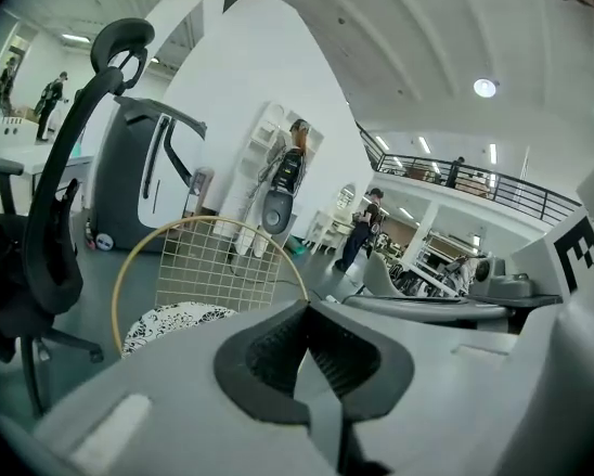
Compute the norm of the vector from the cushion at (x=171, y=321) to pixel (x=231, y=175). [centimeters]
About 208.7 centimeters
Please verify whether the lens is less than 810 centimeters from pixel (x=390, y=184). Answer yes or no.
Yes
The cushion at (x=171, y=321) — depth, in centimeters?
About 34.4 centimeters
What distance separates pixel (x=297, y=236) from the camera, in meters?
About 2.994 meters
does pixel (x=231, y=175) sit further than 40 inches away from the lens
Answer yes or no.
Yes
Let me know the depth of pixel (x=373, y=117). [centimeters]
About 521.4 centimeters
